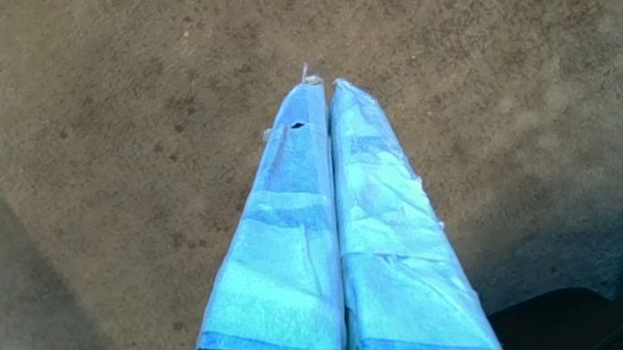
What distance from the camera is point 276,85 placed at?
0.49 metres

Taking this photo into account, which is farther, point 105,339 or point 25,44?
point 105,339

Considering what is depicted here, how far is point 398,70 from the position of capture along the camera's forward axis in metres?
0.49

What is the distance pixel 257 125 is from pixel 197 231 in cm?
11.1

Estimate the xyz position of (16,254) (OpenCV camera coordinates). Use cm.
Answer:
(-26.8, 7.2, 52.6)

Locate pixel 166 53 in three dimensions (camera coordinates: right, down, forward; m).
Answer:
(-0.119, -0.099, 0.475)

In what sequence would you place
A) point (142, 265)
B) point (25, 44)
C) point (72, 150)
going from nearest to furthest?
1. point (25, 44)
2. point (72, 150)
3. point (142, 265)

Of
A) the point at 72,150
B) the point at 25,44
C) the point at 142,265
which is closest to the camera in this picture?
the point at 25,44

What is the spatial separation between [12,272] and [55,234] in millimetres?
57

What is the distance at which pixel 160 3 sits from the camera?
18.19 inches

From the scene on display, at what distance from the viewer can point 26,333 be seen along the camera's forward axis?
0.55 metres

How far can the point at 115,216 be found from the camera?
51.8 centimetres

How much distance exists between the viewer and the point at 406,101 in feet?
1.63

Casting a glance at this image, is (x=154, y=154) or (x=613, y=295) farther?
(x=613, y=295)

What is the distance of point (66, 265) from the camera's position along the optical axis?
0.53 meters

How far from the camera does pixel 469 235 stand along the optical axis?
0.54 meters

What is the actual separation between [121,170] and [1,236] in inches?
5.09

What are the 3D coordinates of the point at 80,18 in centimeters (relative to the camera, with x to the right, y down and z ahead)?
(-18.8, -12.7, 46.2)

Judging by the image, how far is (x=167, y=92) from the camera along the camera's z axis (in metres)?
0.48

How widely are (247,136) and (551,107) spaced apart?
0.25 metres

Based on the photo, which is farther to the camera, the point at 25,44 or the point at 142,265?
the point at 142,265

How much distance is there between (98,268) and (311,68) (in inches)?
10.33

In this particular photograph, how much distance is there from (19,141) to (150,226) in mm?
133
